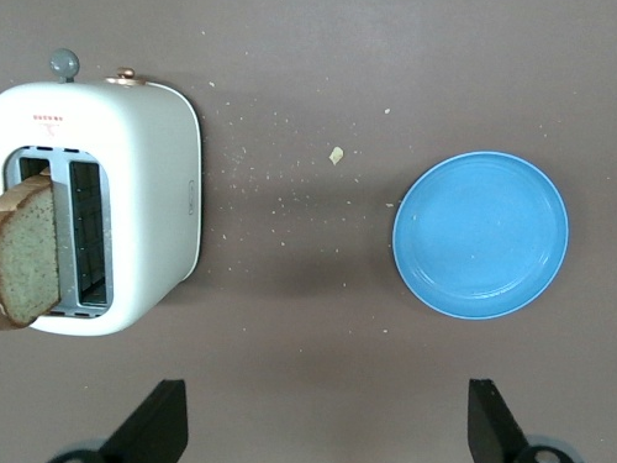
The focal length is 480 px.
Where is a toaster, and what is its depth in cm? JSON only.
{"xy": [117, 142], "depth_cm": 38.6}
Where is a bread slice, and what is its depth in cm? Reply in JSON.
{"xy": [11, 240], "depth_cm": 35.0}
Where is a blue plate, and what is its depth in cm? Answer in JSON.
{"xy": [480, 225], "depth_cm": 55.5}
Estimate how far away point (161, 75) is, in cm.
52.6
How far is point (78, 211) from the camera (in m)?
0.419
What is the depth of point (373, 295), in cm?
58.4
